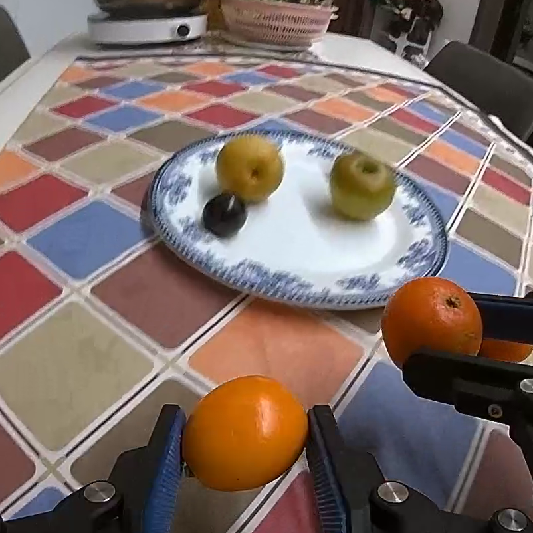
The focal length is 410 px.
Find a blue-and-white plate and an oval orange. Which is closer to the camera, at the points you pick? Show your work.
Blue-and-white plate: at (292, 252), depth ~ 25.5 cm
Oval orange: at (244, 435), depth ~ 10.4 cm
Comparison: 10.4 < 25.5
Closer: oval orange
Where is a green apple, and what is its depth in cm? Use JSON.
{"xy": [362, 183], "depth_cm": 26.3}
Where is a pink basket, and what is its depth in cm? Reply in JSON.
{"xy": [284, 24], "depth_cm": 62.3}
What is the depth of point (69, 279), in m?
0.225
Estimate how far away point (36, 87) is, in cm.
47.1
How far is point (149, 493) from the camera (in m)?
0.080
